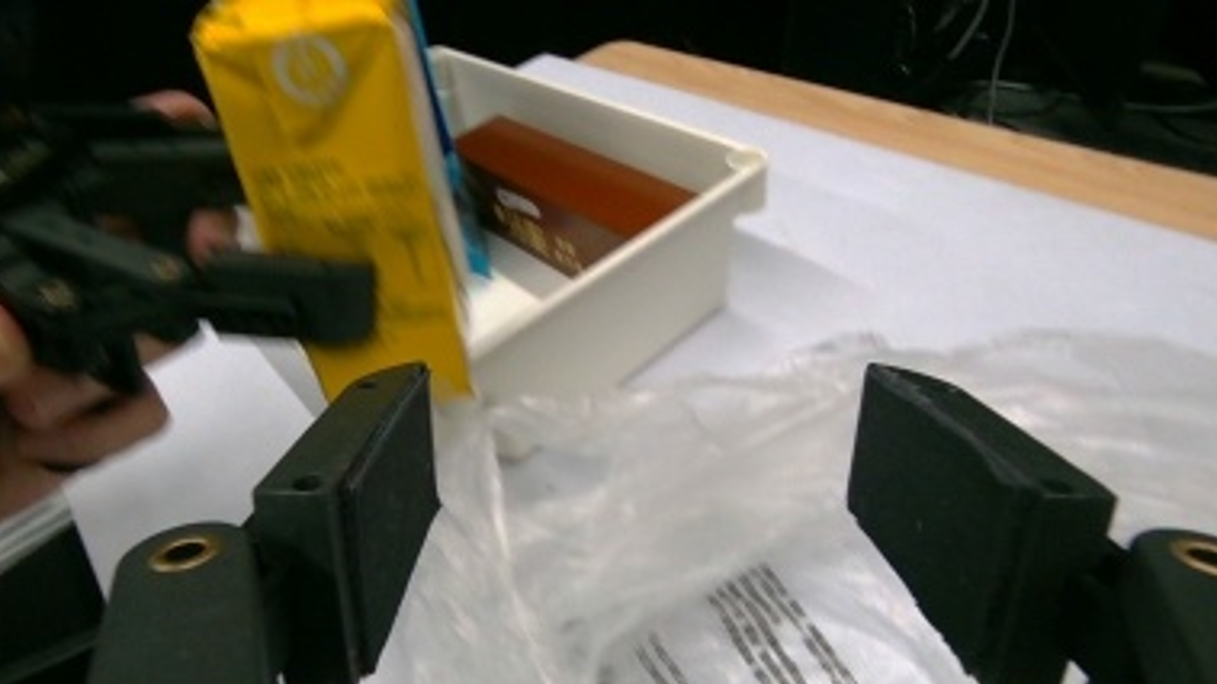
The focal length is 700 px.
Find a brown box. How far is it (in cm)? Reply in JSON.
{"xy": [566, 200], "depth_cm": 37.1}
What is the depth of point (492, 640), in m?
0.21
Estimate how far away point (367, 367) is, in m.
0.19
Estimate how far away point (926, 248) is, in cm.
38.0
